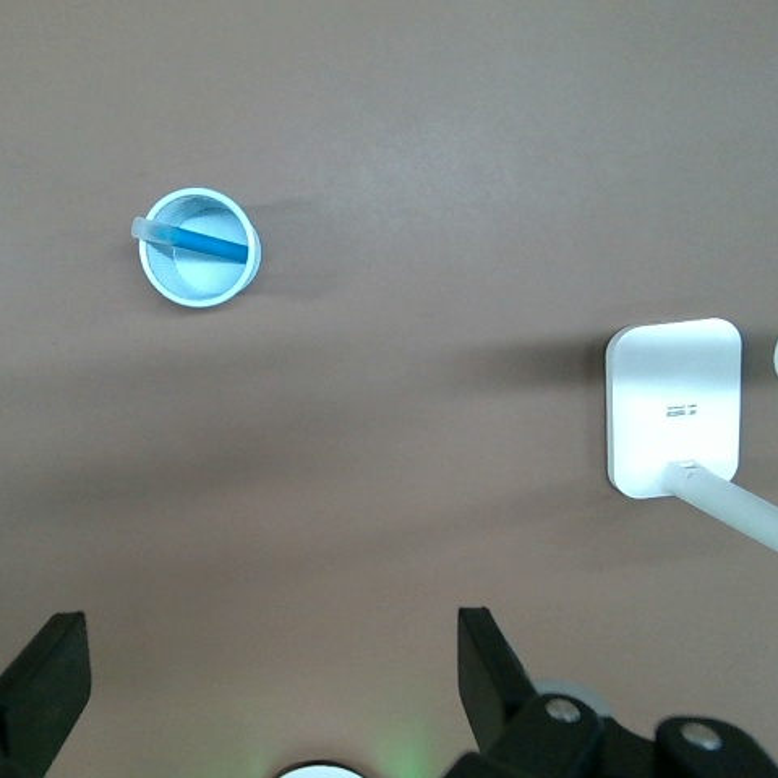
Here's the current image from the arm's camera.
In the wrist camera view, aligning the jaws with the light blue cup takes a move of 94 mm to the left and 113 mm up.
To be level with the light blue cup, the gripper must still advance 417 mm.
